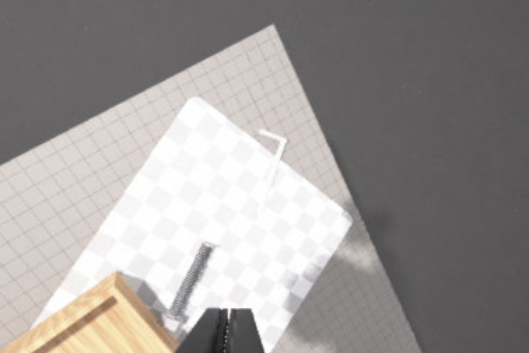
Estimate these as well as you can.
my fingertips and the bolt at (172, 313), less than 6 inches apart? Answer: No.
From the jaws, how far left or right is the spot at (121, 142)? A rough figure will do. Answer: Left 4 inches.
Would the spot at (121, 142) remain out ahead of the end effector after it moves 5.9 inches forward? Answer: Yes.
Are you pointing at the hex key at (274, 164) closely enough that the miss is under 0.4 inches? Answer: No.
